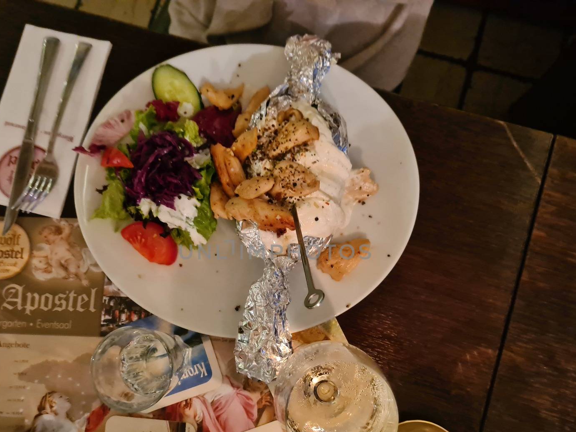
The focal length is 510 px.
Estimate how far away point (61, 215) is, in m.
0.491
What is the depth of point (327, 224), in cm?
43.7
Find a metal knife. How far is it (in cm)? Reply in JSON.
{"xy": [30, 130], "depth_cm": 48.8}
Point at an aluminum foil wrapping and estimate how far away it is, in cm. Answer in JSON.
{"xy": [274, 285], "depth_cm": 44.6}
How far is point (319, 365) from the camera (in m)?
0.435
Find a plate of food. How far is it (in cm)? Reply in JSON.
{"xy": [242, 175], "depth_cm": 45.4}
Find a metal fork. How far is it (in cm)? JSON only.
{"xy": [48, 162], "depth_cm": 48.6}
